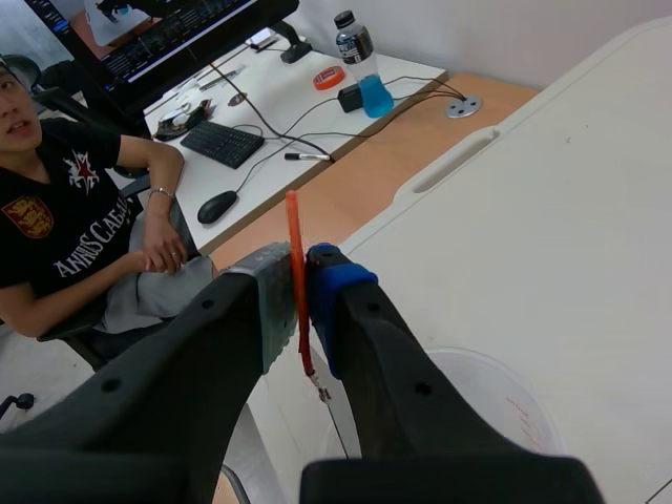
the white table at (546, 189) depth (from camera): 33 cm.
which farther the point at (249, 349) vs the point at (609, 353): The point at (609, 353).
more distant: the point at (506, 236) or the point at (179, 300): The point at (179, 300).
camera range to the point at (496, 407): 24 cm.
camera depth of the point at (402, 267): 34 cm.
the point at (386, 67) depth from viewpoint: 106 cm.
